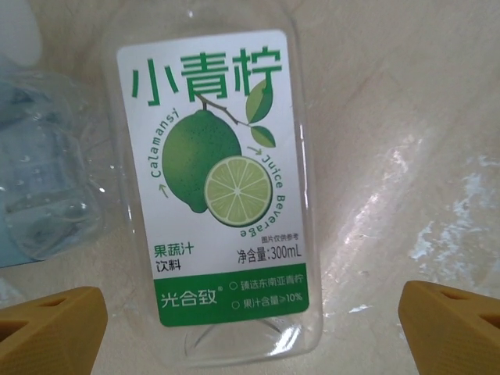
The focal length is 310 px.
[request] The white lime-juice label — how long is it? [cm] Digits only.
[reply] 9.2
[request] width check, the white lime-juice label vs 2 centimetres: is it wider
[reply] yep
[request] Let me know the depth of the white lime-juice label. [cm] Digits only.
[reply] 9.4
